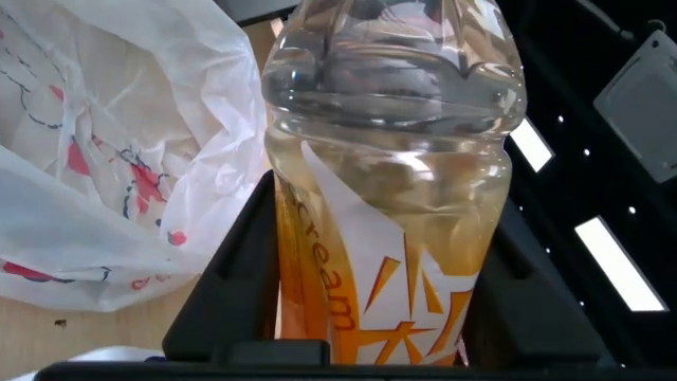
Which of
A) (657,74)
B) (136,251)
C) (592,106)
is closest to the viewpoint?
(136,251)

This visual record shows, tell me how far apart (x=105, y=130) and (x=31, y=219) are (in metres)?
0.158

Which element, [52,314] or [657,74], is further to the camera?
[657,74]

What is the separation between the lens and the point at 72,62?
0.940 ft

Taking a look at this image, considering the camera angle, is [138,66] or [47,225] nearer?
[47,225]

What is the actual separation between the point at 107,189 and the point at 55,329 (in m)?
0.116

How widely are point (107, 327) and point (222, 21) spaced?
0.948ft

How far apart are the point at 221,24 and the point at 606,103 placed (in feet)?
10.855

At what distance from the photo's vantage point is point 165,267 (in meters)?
0.230

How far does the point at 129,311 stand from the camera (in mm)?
228

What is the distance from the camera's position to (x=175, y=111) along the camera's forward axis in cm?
38.6

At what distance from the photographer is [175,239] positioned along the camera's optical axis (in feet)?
0.965

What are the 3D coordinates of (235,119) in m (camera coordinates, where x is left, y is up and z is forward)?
(0.108, 0.077, 0.372)

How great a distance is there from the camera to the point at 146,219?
11.52 inches

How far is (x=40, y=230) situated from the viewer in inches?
6.33

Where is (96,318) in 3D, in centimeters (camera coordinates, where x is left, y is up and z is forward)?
(14.0, -7.5, 20.1)

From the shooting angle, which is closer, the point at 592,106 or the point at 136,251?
the point at 136,251

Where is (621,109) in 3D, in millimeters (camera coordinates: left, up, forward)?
(-2184, 619, 2602)

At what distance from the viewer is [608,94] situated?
2.659 metres

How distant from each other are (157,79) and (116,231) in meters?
0.238

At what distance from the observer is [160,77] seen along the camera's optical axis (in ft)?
1.236

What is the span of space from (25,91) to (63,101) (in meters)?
0.031

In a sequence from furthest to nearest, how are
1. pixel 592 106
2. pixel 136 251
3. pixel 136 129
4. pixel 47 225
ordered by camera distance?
pixel 592 106 > pixel 136 129 > pixel 136 251 > pixel 47 225
